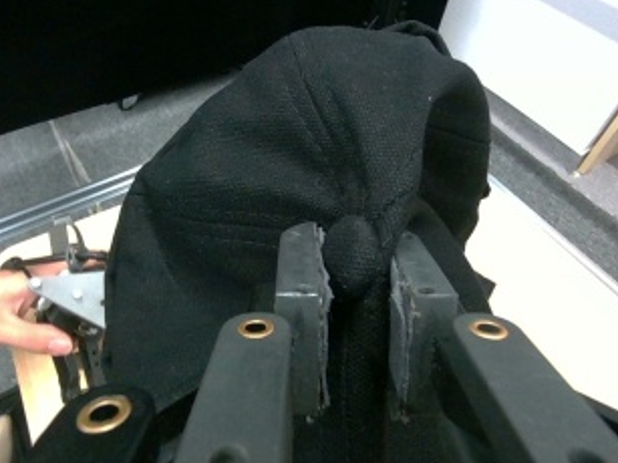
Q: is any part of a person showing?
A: yes, a hand on the left
Q: Which one's further back, the cap @ 304,149 or the spot at 23,274? Reply in plain English.
A: That would be the spot at 23,274.
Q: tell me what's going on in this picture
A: a dark gripper is pinching a black fabric cap above a pale tabletop, with someone's hand off to the left.
Q: Work out how far the spot at 466,361 is from the camera's viewpoint. Give it in cm. Reply in plain English.
A: 6.6 cm from the camera.
Q: the depth at the spot at 578,351 (cm)? Reply in plain English.
A: Roughly 46.6 cm.
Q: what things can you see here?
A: black cap, gripper jaws, hand, metal rail, pale tabletop, grey floor
